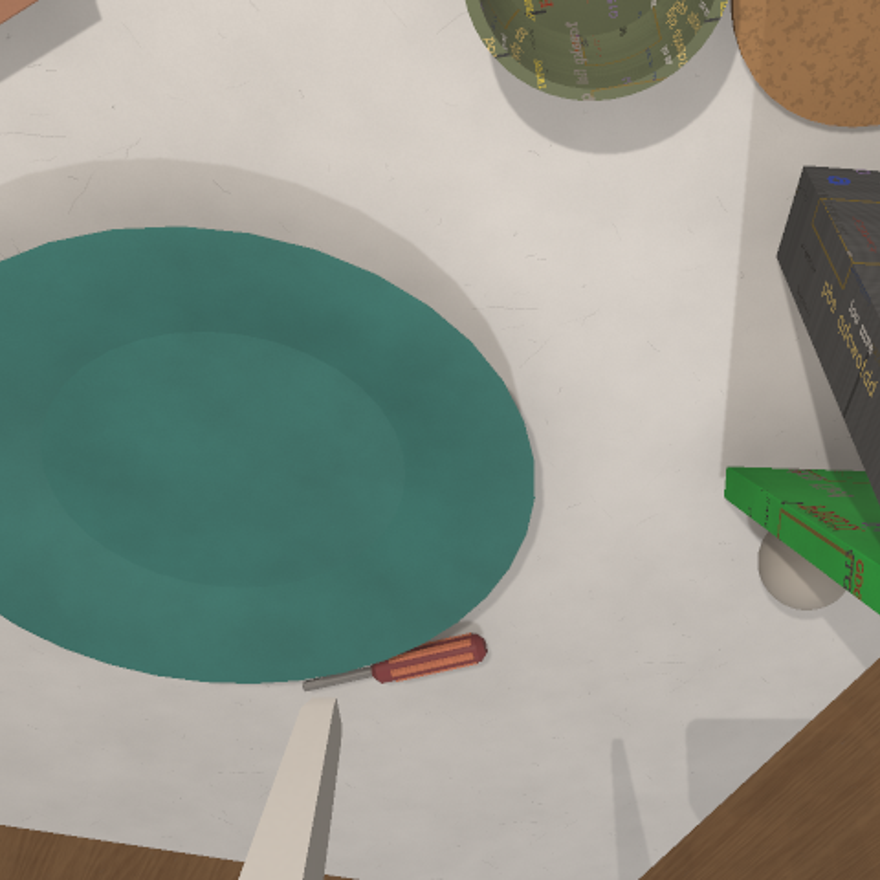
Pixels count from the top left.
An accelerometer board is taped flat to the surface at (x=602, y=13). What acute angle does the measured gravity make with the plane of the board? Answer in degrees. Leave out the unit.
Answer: 90
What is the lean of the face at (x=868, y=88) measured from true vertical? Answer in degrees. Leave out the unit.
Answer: 90
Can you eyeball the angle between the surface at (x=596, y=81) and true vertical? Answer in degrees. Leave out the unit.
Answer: 6
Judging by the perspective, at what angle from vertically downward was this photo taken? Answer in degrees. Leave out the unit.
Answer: 42
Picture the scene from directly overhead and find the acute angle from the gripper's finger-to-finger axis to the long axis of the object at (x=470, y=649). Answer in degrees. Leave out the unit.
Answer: 15
